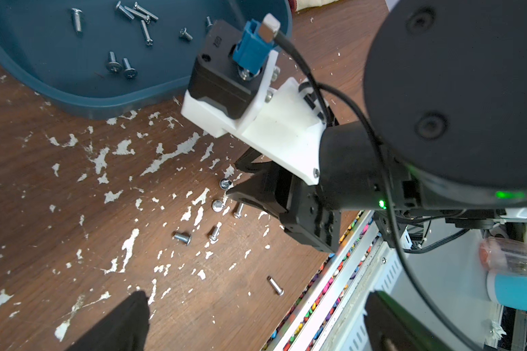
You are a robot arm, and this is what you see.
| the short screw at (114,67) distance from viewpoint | 8.0 in. |
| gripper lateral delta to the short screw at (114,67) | 4.9 in left. |
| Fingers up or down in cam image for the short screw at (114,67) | Up. |
